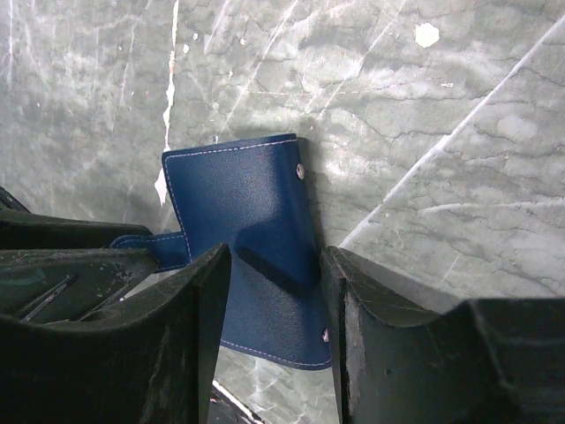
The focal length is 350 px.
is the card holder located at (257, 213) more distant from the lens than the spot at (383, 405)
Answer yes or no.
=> Yes
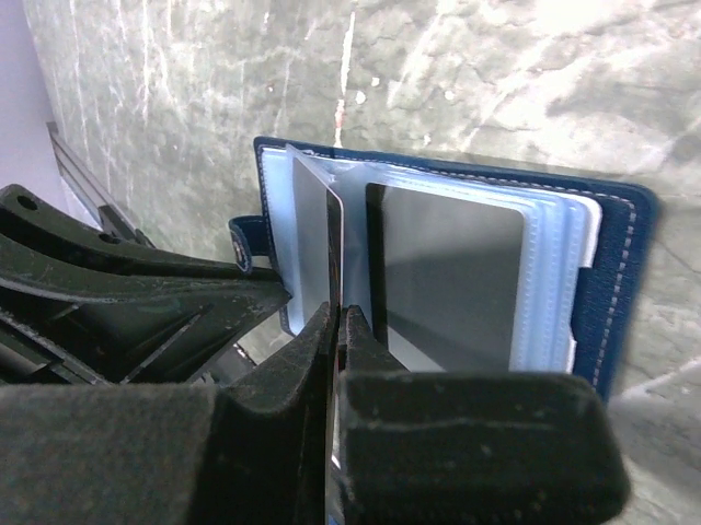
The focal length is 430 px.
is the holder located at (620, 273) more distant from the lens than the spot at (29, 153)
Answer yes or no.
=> No
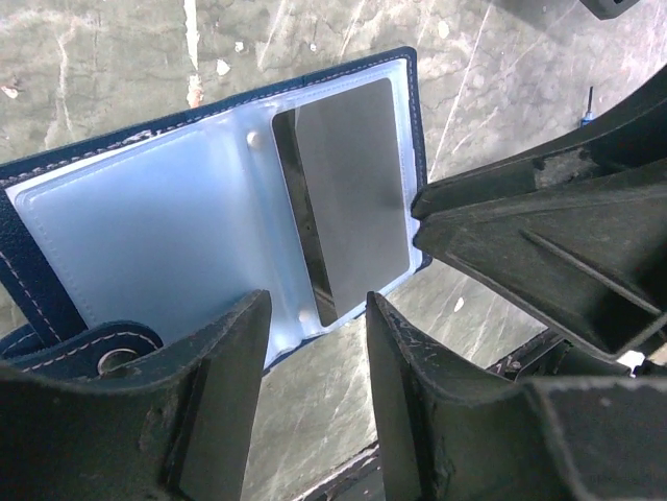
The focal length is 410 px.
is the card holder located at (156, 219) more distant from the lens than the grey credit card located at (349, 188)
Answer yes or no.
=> No
